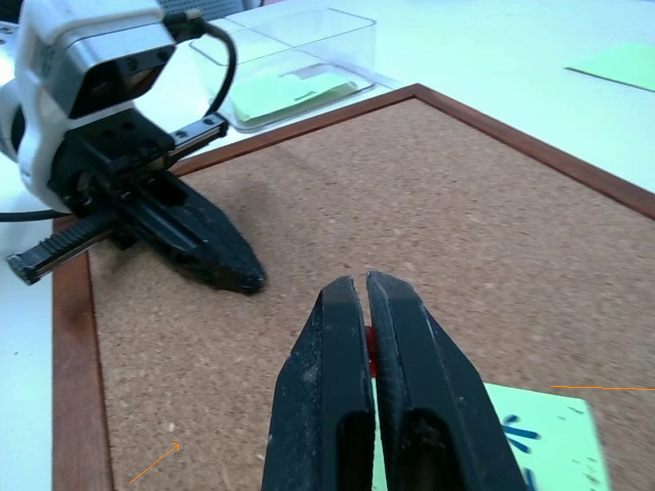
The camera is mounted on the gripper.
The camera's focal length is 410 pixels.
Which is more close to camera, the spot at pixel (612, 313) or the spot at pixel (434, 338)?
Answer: the spot at pixel (434, 338)
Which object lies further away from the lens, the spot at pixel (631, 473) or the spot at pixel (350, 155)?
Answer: the spot at pixel (350, 155)
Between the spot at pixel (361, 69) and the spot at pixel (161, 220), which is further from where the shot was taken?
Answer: the spot at pixel (361, 69)
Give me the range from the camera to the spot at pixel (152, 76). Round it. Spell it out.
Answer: seventeen centimetres
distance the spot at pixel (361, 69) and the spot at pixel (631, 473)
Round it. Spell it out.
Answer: thirty-four centimetres
